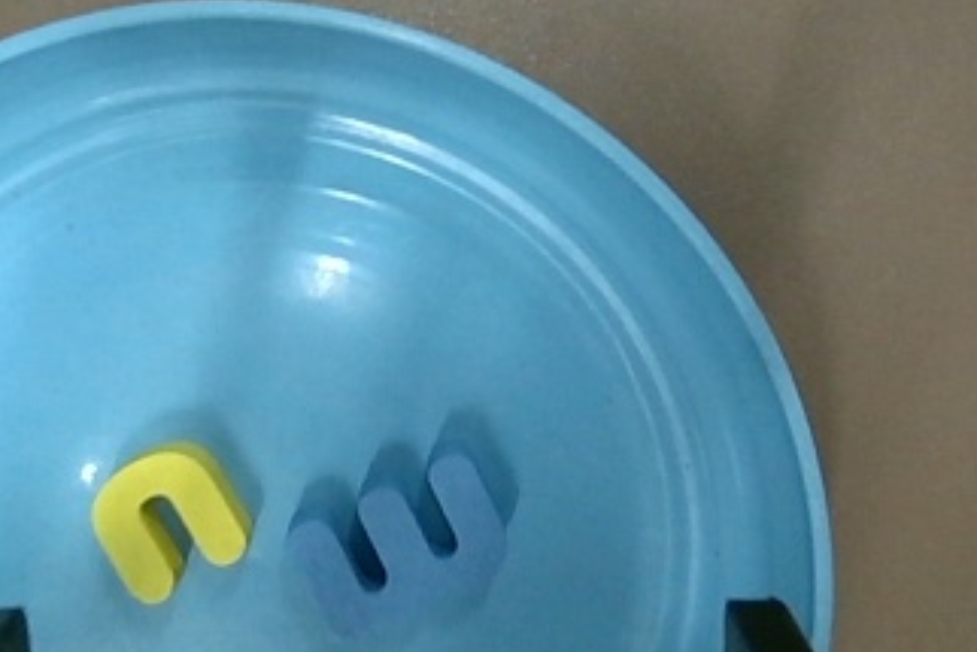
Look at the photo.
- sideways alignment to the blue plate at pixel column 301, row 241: Left: 1.6 cm.
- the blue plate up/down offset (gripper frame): Up: 4.6 cm.
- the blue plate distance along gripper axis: 5.0 cm.
